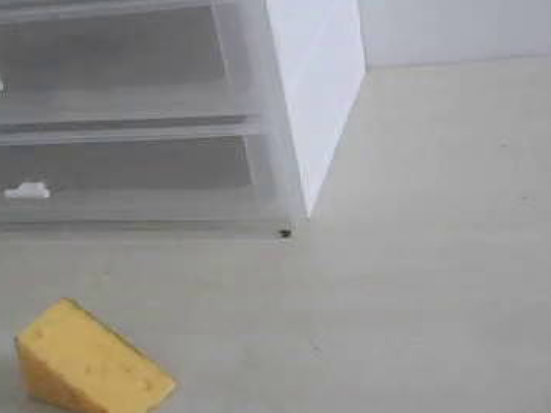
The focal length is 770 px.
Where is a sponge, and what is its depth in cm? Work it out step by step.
Location: (93, 366)
Opposite edges: (62, 408), (117, 332)
Size in pixels = √((117 − 62)² + (408 − 332)²) = 94 px
Real size ≈ 4.6 cm
Distance from the camera = focal length × real size ÷ size in pixels = 770 × 4.6 ÷ 94 = 37.7 cm
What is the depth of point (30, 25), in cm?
43.4
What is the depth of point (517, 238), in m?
0.443
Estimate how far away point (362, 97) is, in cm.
62.8
